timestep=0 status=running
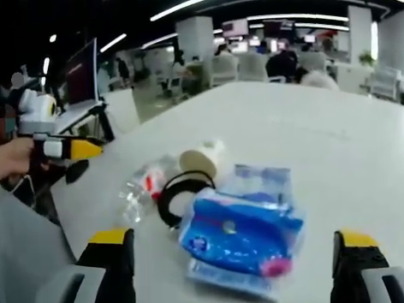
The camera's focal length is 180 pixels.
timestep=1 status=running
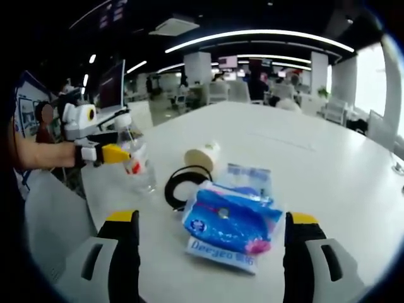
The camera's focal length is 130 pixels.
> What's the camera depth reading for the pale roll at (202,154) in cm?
About 29.1 centimetres.
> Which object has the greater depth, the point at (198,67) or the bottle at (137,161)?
That would be the point at (198,67).
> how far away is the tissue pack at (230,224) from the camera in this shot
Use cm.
The camera is 17.1 centimetres from the tissue pack at (230,224).
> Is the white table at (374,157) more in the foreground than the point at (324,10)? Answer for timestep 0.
yes
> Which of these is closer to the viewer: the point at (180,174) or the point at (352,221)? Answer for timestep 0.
Pretty sure it's the point at (352,221).
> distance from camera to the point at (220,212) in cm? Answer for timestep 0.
Around 19.8 centimetres.
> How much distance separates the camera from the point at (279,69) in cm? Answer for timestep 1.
About 407.1 centimetres from the camera.
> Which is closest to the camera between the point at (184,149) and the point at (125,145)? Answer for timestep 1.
It looks like the point at (125,145) is nearer.
